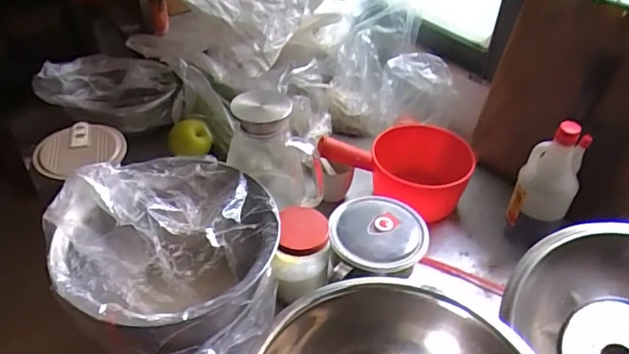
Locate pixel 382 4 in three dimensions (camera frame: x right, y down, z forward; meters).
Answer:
(0.149, -0.379, 1.079)

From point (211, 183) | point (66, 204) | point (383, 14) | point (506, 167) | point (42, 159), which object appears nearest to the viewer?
point (66, 204)

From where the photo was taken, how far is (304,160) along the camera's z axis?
3.087ft

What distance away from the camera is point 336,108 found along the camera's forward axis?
1.016 metres

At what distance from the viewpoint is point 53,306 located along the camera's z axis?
73.28 inches

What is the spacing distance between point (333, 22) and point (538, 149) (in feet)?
1.877

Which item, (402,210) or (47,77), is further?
(47,77)

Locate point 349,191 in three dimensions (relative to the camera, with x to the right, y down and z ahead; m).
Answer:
(0.064, 0.027, 0.892)

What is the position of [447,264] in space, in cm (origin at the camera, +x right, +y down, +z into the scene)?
(21.7, 14.3, 80.0)

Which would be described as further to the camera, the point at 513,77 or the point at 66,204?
the point at 513,77

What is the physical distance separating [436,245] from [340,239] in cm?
19.9

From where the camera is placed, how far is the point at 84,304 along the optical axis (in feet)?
1.843

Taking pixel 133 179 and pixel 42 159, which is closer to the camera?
pixel 133 179

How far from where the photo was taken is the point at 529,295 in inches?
25.74

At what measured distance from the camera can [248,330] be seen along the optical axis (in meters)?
0.634

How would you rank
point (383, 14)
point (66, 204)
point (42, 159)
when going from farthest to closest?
point (383, 14)
point (42, 159)
point (66, 204)

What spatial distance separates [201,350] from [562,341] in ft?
1.569

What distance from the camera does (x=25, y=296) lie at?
5.964ft

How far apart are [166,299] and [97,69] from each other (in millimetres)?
572

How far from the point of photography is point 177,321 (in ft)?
1.821

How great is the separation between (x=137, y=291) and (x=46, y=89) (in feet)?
1.737

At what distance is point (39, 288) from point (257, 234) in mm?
1533

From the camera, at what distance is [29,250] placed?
1.833 m
